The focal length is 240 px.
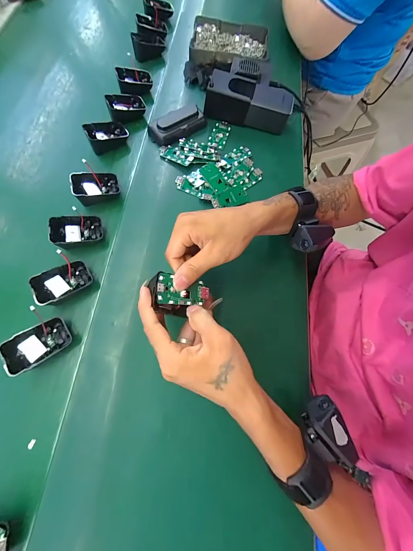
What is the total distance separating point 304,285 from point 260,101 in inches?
12.83

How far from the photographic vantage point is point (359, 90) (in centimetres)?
60.8

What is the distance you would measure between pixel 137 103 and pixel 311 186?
36.7 cm

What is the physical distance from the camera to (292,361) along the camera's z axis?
0.343 m

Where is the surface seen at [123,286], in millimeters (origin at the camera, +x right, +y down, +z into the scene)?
(-118, 13, 340)

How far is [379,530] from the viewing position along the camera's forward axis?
255 millimetres

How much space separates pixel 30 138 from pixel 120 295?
1.181 feet

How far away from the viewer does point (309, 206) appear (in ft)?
1.010

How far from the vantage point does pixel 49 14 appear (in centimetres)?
58.4

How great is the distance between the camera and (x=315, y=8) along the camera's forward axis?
1.445ft

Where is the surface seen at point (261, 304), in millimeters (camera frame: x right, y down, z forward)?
(82, 40, 372)

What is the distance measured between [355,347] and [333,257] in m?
0.182

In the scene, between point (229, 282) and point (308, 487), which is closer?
point (308, 487)

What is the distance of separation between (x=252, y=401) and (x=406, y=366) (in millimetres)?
222

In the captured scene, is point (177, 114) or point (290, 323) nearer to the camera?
point (290, 323)

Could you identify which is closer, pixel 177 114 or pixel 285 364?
pixel 285 364

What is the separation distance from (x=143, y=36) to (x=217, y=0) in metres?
0.336

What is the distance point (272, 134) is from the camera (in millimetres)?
439

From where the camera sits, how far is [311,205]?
309 millimetres

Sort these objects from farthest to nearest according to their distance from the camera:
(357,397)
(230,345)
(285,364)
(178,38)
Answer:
(178,38), (357,397), (285,364), (230,345)

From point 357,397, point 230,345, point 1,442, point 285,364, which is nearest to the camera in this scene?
point 230,345

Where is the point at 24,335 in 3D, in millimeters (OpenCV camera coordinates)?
(-227, 72, 303)

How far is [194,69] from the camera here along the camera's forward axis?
0.450 metres
